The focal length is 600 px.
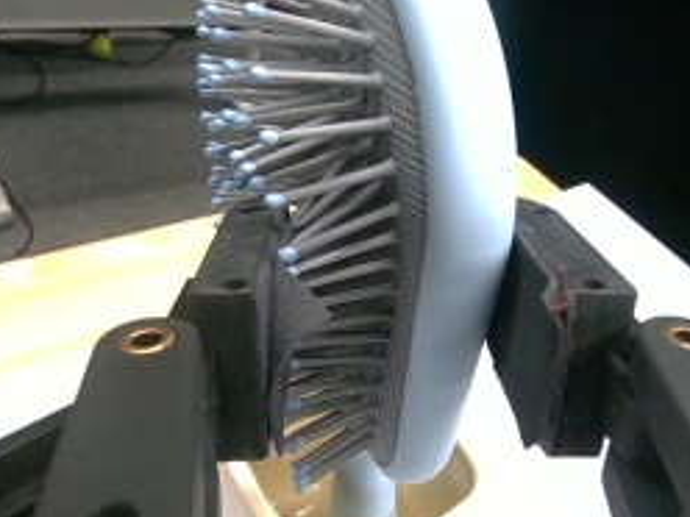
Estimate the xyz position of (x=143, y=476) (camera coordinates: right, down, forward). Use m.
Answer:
(-0.018, 0.020, 0.054)

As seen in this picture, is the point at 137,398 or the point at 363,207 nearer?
the point at 137,398

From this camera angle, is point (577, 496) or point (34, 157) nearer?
point (577, 496)

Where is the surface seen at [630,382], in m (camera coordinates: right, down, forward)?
(0.037, 0.016, 0.076)

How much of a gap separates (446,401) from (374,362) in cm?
1.5

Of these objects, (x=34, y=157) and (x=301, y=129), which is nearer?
(x=301, y=129)

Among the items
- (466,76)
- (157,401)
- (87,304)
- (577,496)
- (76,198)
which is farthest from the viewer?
(76,198)

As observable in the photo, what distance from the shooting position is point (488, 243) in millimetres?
94

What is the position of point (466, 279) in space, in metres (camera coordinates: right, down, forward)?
(0.019, 0.003, 0.096)

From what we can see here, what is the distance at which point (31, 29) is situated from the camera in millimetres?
1446

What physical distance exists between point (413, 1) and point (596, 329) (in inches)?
2.06

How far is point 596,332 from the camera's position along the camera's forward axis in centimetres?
8.0

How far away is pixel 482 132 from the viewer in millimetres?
88

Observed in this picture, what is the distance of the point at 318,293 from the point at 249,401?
2.7 cm

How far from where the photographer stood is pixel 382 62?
0.309 ft

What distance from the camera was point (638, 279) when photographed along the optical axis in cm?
48.1

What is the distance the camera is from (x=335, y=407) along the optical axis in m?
0.114

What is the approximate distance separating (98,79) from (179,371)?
1886 millimetres

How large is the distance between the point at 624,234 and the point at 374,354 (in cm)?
48.0

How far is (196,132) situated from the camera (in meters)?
1.668

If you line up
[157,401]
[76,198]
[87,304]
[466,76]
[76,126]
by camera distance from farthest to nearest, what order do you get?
[76,126]
[76,198]
[87,304]
[466,76]
[157,401]

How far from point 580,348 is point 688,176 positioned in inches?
31.55

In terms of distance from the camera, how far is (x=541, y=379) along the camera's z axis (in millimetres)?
86
